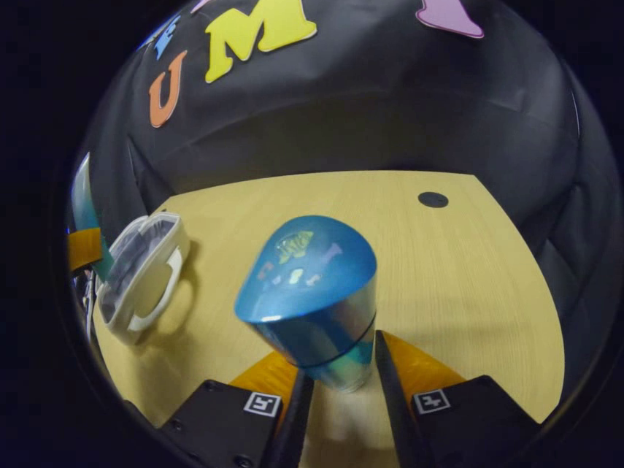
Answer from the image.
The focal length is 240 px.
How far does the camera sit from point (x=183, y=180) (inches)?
Point (x=183, y=180) sits 27.4 in from the camera.

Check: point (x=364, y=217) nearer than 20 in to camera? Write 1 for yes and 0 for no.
1

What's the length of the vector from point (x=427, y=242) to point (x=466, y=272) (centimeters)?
The segment joining point (x=427, y=242) and point (x=466, y=272) has a length of 7.2 cm.

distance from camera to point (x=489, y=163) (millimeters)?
Seen from the camera, point (x=489, y=163) lies at a depth of 457 mm.

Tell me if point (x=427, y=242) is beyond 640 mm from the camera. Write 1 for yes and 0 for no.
0

